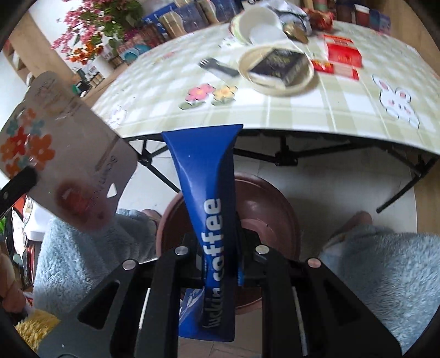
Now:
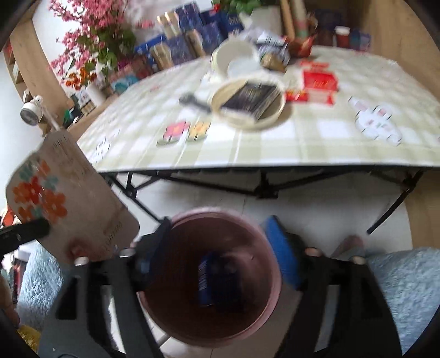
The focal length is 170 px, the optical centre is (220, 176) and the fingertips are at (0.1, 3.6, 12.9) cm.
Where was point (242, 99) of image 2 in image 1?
[271, 65]
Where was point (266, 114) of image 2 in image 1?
[295, 81]
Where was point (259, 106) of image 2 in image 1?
[288, 72]
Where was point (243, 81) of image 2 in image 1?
[269, 47]
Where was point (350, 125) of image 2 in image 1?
[374, 101]
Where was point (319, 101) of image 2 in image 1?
[345, 75]
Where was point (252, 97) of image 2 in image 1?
[281, 62]
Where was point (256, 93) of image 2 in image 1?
[285, 59]
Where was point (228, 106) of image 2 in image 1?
[257, 70]
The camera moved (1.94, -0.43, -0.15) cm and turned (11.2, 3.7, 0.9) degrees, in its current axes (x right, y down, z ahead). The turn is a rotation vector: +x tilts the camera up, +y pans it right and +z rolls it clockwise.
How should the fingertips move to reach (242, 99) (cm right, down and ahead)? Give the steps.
Same point in image 1: (271, 65)
Lens distortion: too large to triangulate
Depth by eye ~ 18.1 cm
Right of the camera ~ 2.6 cm
Down from the camera ~ -8.8 cm
From the fingertips = (right, down, depth) - fingertips = (2.6, -8.8, 18.1) - (0.1, 3.6, 12.9) = (2.5, -12.4, 5.2) cm
Would the fingertips close on that exact spot? no
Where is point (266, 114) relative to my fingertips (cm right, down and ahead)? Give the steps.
Same point in image 1: (295, 81)
Lens distortion: too large to triangulate
Depth by eye ~ 17.9 cm
Right of the camera ~ 5.2 cm
Down from the camera ~ -7.0 cm
From the fingertips = (right, down, depth) - fingertips = (5.2, -7.0, 17.9) - (0.1, 3.6, 12.9) = (5.1, -10.6, 5.0) cm
Would the fingertips close on that exact spot? no
